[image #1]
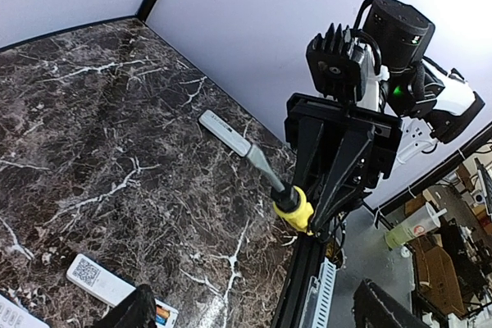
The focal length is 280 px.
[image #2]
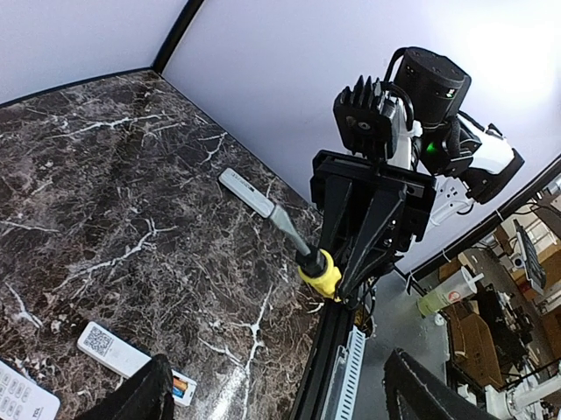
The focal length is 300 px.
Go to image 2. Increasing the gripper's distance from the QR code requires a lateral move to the right.
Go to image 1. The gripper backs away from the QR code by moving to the right.
